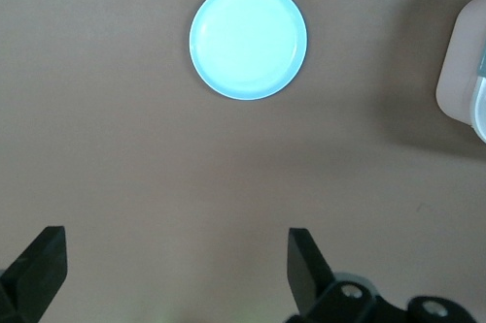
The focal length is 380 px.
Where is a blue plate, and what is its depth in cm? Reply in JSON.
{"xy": [248, 39], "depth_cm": 60.8}
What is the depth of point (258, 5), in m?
0.597
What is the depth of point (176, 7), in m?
0.611
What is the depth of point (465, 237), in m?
0.644
